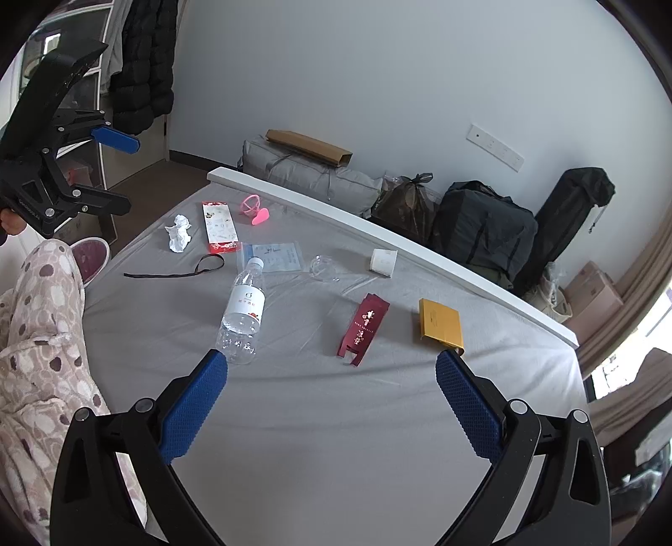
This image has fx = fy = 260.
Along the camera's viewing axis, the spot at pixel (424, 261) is 68.4 cm out.
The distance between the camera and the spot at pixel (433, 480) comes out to 31.6 cm.
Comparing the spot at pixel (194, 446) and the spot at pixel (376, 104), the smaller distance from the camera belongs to the spot at pixel (194, 446).
